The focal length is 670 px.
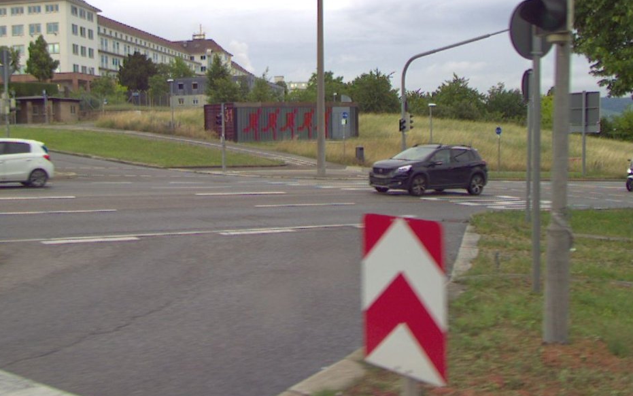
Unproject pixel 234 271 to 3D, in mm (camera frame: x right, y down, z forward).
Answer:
(-946, 794, 7559)

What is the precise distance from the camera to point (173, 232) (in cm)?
1033

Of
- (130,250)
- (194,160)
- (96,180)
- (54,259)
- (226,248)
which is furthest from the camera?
(194,160)

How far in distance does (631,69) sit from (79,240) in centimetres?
1212

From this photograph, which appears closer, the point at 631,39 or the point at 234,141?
the point at 631,39

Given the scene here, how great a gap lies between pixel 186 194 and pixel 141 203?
291 cm

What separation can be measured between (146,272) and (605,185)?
2276 centimetres

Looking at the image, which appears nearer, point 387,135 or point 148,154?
point 148,154

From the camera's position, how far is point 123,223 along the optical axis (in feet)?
36.5

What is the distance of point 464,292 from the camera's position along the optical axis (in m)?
6.63

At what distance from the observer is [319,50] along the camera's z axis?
31750 mm

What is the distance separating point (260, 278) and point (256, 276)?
0.08 meters

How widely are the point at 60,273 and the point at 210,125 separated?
139 ft

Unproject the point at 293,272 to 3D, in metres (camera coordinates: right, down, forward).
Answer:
(-0.29, 0.82, 7.81)

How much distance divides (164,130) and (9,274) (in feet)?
140

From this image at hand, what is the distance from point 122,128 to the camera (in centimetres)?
4663

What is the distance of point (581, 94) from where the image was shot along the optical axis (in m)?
43.0

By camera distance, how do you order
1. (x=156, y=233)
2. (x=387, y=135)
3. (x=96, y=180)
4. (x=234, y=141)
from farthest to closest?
(x=387, y=135), (x=234, y=141), (x=96, y=180), (x=156, y=233)

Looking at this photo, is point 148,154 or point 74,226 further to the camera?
point 148,154

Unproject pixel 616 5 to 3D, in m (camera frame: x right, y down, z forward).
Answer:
(6.53, -4.12, 15.78)

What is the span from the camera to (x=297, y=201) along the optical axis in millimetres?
15635

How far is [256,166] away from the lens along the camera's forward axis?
3266cm

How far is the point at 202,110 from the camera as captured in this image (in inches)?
2083
